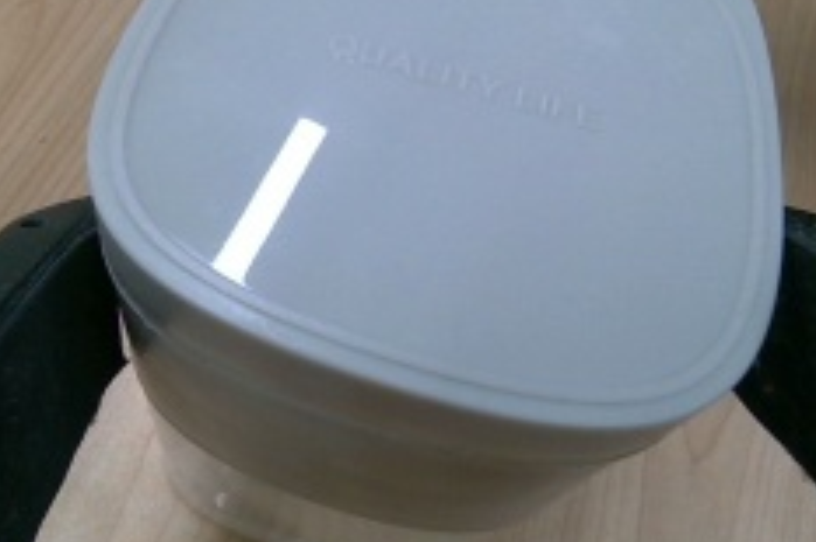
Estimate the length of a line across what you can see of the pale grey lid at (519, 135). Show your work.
Physical span ≈ 6.9 cm
Edges: (132, 27), (780, 208)
Span in the image = √((780 - 132)² + (208 - 27)²) = 673 px
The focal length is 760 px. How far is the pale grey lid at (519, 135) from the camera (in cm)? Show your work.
Distance from the camera = focal length · physical span / span in the image = 760 · 6.9 / 673 = 7.8 cm
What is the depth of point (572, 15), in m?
0.084
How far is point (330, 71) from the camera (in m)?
0.078
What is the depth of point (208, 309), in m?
0.067
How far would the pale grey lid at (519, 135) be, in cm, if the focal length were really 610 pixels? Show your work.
Distance from the camera = focal length · physical span / span in the image = 610 · 6.9 / 673 = 6.3 cm
